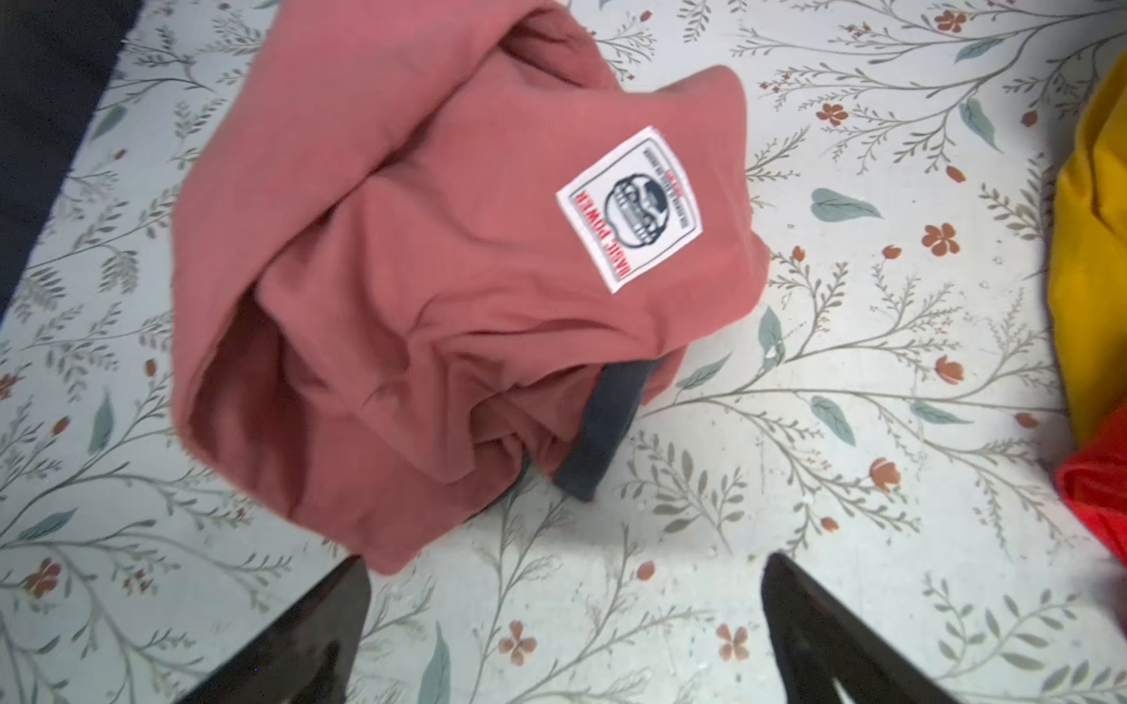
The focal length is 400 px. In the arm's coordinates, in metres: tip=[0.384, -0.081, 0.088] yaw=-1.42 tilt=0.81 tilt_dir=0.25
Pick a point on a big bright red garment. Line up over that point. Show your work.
Big bright red garment: pixel (405, 324)
Spot straight below the gripper: (579, 545)
Offset right in the picture: about -0.060 m
Offset up in the picture: about 0.075 m
Picture right, in the arm's axes = (cos(yaw), sin(yaw)) = (cos(-1.42), sin(-1.42)) = (0.150, -0.989)
Picture up, in the arm's axes = (-sin(yaw), cos(yaw)) = (0.989, 0.150)
Move = offset right * picture right + offset up * picture up = -0.060 * (0.150, -0.989) + 0.075 * (0.989, 0.150) = (0.065, 0.071) m
Goal = tip + move = (0.384, -0.081) + (0.065, 0.071) = (0.449, -0.010) m
Distance to move = sqrt(0.065^2 + 0.071^2) = 0.096 m
Lined up already (within 0.02 m)? 0.096 >= 0.02, so no
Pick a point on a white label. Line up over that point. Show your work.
White label: pixel (628, 203)
Spot straight below the gripper: (579, 545)
Offset right in the picture: about 0.023 m
Offset up in the picture: about 0.106 m
Picture right, in the arm's axes = (cos(yaw), sin(yaw)) = (cos(-1.42), sin(-1.42)) = (0.150, -0.989)
Picture up, in the arm's axes = (-sin(yaw), cos(yaw)) = (0.989, 0.150)
Move = offset right * picture right + offset up * picture up = 0.023 * (0.150, -0.989) + 0.106 * (0.989, 0.150) = (0.108, -0.007) m
Goal = tip + move = (0.384, -0.081) + (0.108, -0.007) = (0.492, -0.088) m
Distance to move = sqrt(0.108^2 + (-0.007)^2) = 0.108 m
Lined up already (within 0.02 m)? 0.108 >= 0.02, so no
